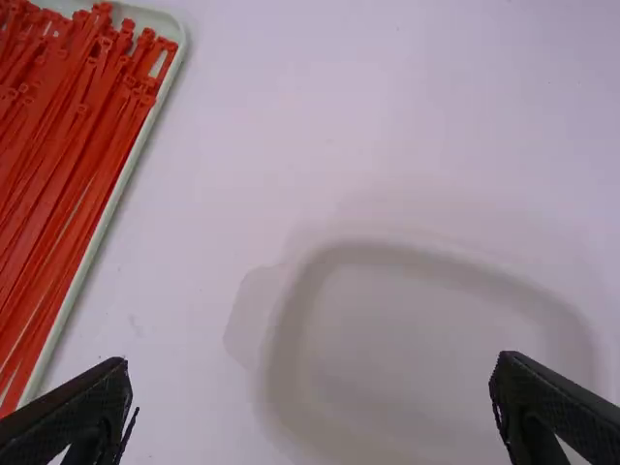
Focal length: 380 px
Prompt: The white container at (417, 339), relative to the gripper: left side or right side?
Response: right

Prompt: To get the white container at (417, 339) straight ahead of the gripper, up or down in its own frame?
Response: down

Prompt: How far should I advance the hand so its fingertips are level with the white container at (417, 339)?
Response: around 12.8 centimetres

